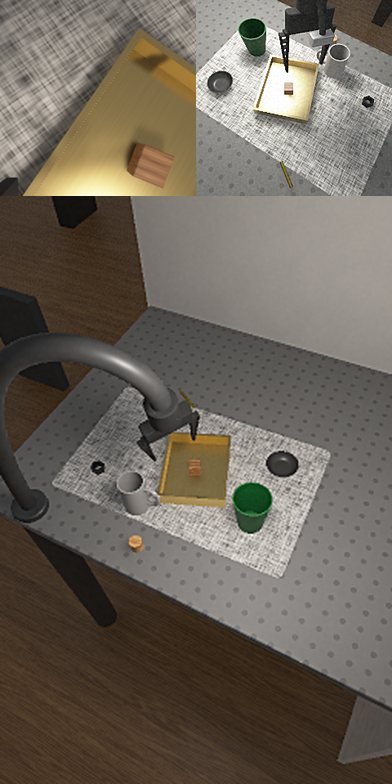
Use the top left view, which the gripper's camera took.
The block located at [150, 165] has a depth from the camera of 211 mm.
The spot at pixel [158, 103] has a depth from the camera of 250 mm.
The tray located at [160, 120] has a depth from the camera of 248 mm.
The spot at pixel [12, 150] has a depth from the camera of 237 mm.
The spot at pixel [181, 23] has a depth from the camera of 267 mm.
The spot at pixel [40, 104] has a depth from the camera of 244 mm.
